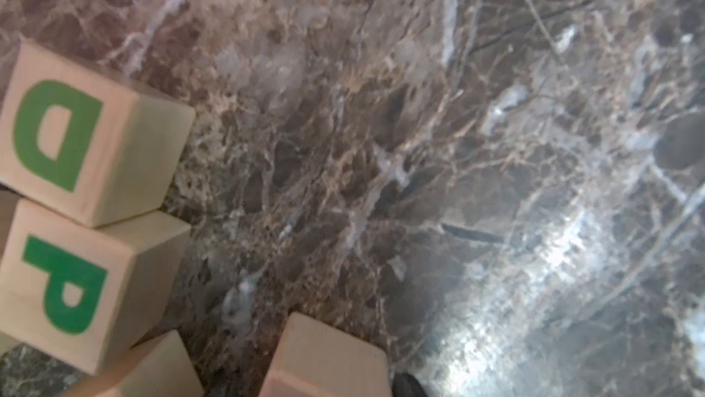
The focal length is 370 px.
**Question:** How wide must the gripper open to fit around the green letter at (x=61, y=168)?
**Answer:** 1.8 cm

